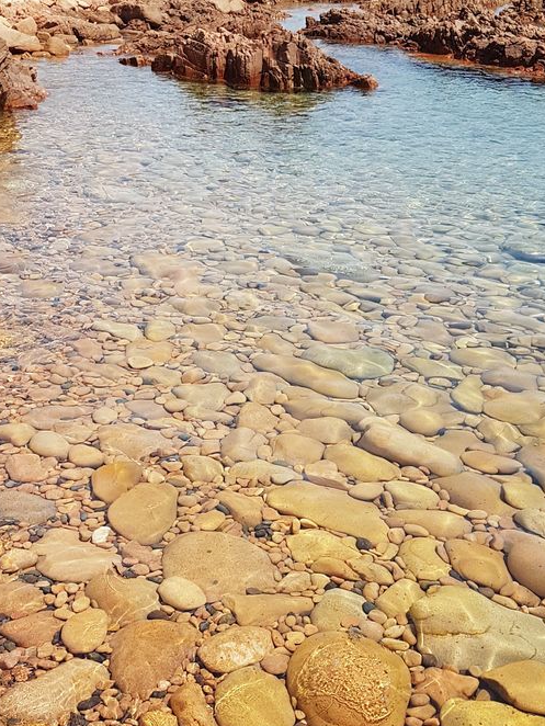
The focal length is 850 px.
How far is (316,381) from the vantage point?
6.23 m

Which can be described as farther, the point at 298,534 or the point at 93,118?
the point at 93,118

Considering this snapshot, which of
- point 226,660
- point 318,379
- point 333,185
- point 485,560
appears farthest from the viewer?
point 333,185

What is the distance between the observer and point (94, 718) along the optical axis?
3.32m

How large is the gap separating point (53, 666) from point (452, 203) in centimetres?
892

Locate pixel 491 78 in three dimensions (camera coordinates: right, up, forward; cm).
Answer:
(553, 714, 2202)

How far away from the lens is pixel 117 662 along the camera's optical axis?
11.8 feet

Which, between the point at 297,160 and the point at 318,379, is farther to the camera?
the point at 297,160

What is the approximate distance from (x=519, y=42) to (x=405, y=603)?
22.2 m

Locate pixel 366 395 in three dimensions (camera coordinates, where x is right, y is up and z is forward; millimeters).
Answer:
(672, -238, 6050)

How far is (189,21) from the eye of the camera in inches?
1038

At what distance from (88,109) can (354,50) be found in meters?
12.6

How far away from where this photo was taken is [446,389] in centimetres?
617

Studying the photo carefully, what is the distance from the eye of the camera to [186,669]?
3.61 metres

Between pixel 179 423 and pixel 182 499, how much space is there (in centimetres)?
91

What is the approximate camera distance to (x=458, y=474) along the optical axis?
5.10 m

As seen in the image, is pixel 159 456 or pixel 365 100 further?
pixel 365 100

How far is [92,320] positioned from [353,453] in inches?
114

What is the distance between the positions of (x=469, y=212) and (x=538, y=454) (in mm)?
6014

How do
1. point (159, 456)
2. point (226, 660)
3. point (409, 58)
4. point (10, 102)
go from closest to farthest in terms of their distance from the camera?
point (226, 660) → point (159, 456) → point (10, 102) → point (409, 58)

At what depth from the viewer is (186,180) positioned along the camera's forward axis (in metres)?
11.9

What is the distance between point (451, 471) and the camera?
5127 millimetres

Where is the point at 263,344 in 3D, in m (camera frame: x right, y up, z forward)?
(-0.07, 0.14, 6.81)
